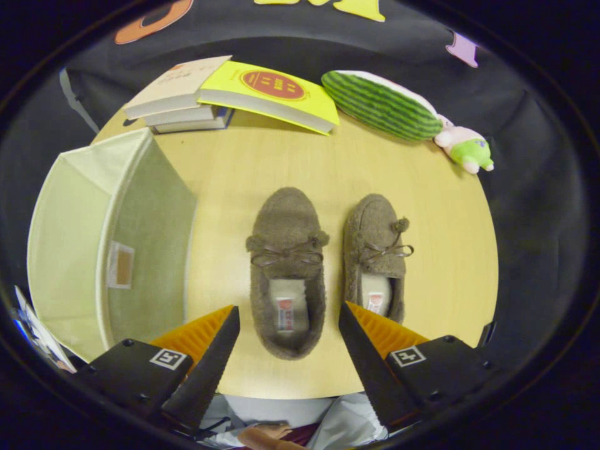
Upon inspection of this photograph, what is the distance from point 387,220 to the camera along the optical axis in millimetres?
253

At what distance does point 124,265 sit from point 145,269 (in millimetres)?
37

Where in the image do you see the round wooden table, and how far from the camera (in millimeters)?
(430, 187), 387 millimeters

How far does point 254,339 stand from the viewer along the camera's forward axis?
220mm

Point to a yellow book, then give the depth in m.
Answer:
(271,93), 0.285 m

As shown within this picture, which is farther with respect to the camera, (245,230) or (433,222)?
(433,222)

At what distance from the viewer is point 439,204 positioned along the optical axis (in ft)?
1.23

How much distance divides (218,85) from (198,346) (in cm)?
38.9

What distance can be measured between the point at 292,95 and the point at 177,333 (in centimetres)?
43.1

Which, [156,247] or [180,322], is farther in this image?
[180,322]

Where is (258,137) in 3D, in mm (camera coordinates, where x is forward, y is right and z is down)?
(349, -77, -195)

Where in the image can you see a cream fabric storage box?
(68, 230)

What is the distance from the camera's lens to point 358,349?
0.10 m

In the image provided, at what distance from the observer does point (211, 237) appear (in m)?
0.27

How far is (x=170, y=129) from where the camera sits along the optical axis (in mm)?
311

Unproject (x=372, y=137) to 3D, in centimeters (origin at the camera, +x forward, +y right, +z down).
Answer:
(40.9, 17.3, -23.4)

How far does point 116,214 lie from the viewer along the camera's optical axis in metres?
0.11

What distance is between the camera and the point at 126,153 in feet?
0.39

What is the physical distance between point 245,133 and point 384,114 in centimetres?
29.4

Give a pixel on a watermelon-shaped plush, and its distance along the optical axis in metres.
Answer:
(380,102), 0.313 metres

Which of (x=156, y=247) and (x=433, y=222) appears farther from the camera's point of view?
(x=433, y=222)
